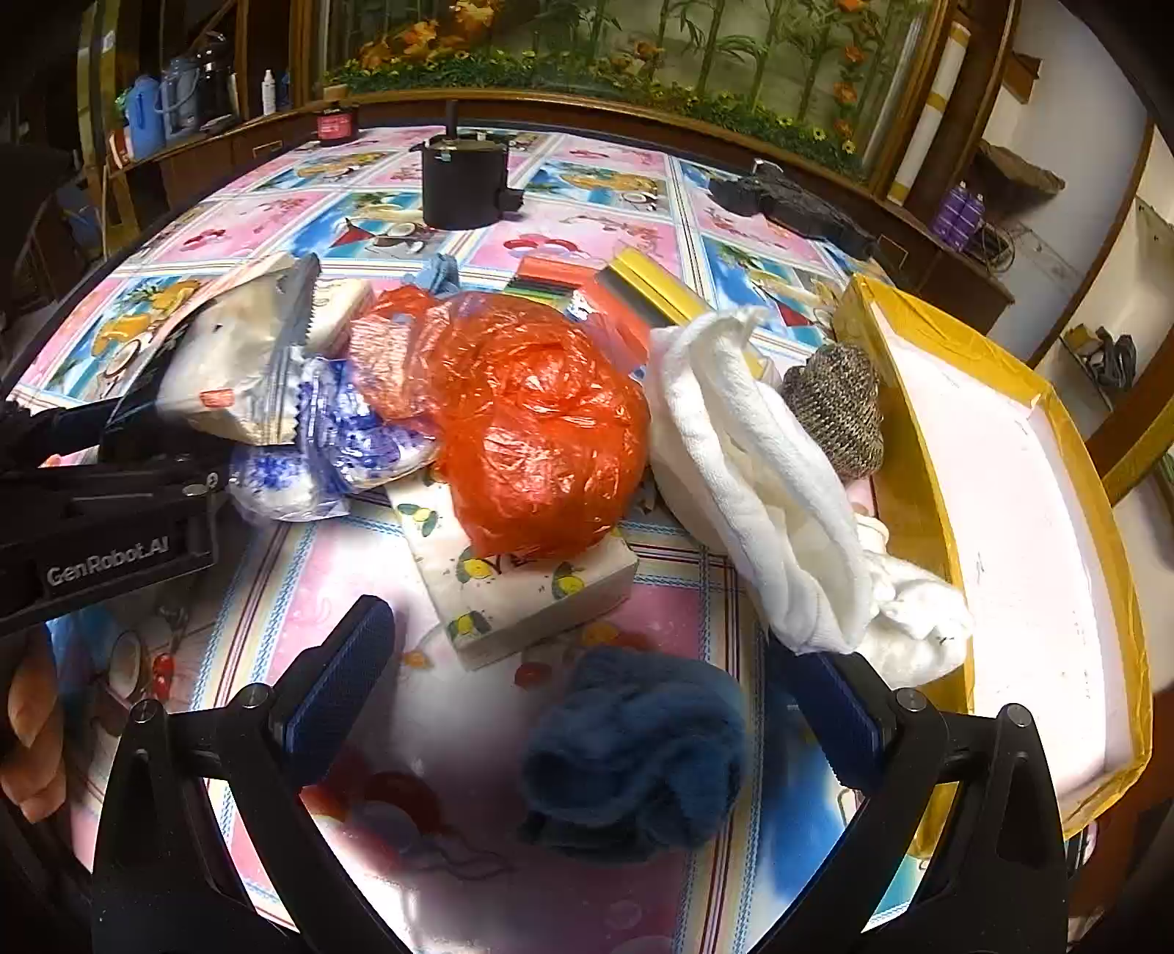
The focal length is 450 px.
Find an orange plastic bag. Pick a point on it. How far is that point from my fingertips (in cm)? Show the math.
Where the fingertips would meet: at (584, 604), depth ≈ 12.9 cm
Orange plastic bag: at (529, 412), depth ≈ 9.3 cm
Ahead = object depth - fingertip depth = 9.3 - 12.9 = -3.6 cm
Right of the fingertips ≈ -1.2 cm
Down from the fingertips ≈ -5.1 cm
Straight-line distance = √(ahead² + right² + down²) = √((-3.6)² + (-1.2)² + (-5.1)²) = 6.4 cm
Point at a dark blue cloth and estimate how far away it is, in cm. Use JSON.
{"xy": [639, 756], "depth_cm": 7.3}
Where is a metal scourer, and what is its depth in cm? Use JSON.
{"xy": [837, 412], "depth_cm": 14.9}
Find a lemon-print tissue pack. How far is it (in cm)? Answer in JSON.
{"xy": [514, 595], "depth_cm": 10.4}
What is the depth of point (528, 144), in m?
0.42
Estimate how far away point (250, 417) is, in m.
0.09
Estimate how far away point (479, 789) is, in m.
0.10
